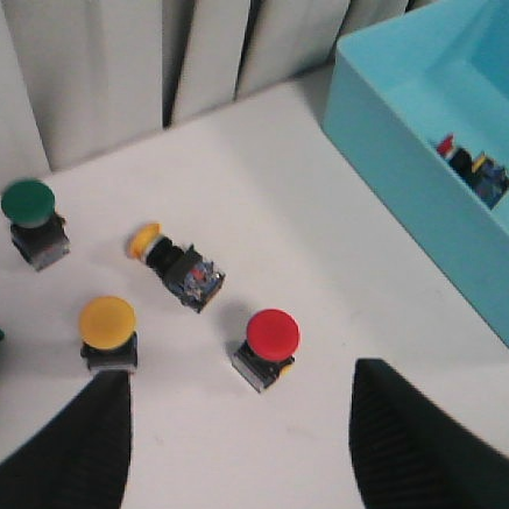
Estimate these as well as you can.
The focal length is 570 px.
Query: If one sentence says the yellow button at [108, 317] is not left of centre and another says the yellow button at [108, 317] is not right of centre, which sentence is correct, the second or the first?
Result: the second
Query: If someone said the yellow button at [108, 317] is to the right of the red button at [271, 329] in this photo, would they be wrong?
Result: yes
